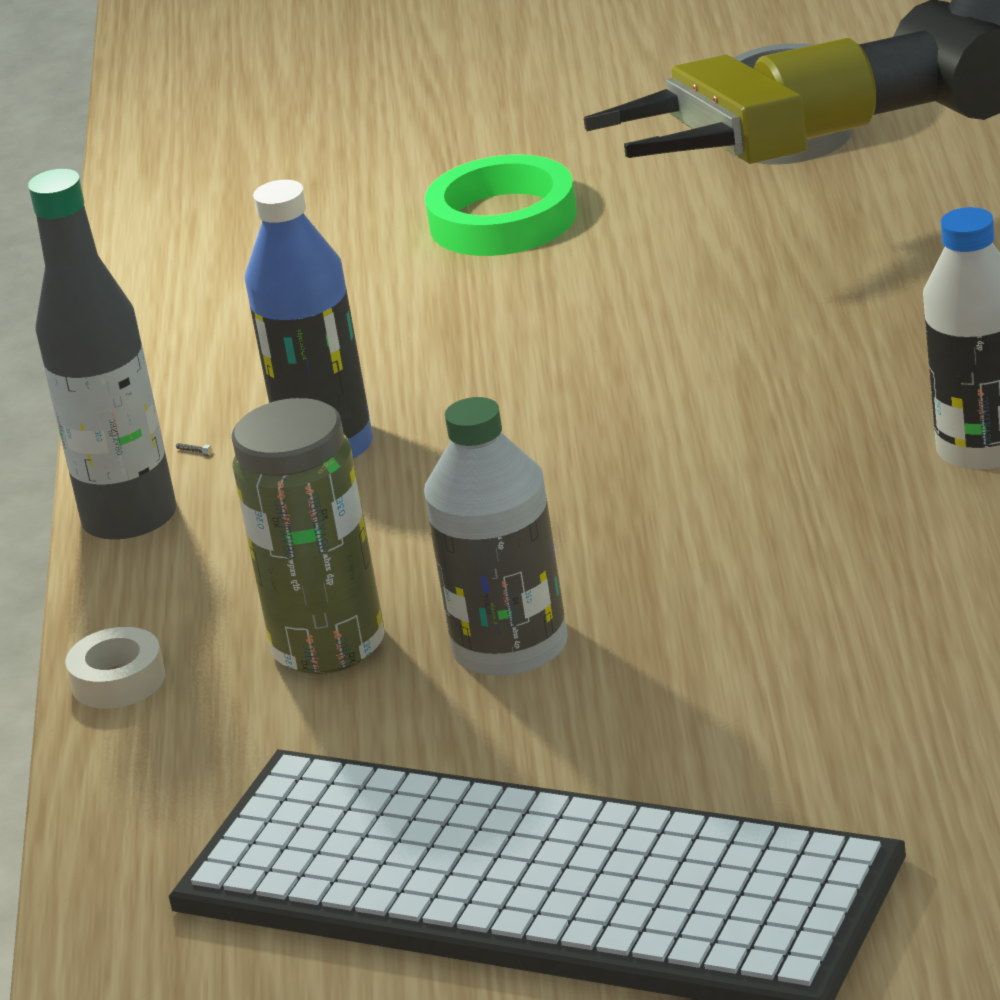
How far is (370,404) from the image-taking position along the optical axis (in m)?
2.287

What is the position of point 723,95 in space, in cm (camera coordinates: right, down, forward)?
(13.9, -25.2, 223.8)

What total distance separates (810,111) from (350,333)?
32.6 cm

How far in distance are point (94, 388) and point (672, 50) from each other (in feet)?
2.315

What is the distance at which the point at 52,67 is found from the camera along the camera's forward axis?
431.0cm

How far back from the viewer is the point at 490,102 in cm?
263.8

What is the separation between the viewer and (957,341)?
208.0 centimetres

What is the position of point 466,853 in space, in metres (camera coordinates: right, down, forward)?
(-0.017, 0.182, 1.848)

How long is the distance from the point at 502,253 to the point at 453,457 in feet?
1.622

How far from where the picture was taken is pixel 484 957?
179.2cm

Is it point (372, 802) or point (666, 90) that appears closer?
point (372, 802)

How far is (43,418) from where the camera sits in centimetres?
358.7

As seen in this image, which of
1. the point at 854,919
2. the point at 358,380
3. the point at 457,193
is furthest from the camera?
the point at 457,193

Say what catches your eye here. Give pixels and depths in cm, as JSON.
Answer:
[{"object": "jar", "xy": [307, 535], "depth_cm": 198.0}]

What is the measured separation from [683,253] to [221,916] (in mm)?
718

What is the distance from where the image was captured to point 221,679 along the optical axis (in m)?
2.045

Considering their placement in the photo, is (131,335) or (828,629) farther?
(131,335)

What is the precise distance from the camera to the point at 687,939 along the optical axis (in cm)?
176.5
